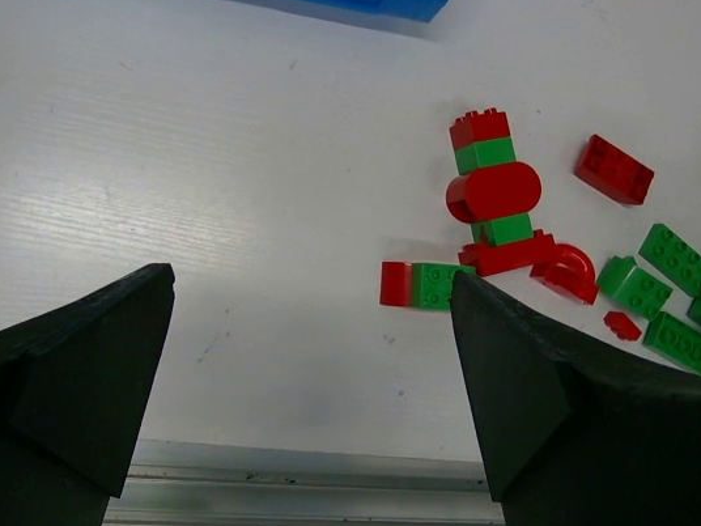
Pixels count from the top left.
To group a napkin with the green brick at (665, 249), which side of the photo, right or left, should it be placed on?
right
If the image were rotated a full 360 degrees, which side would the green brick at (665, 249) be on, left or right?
right
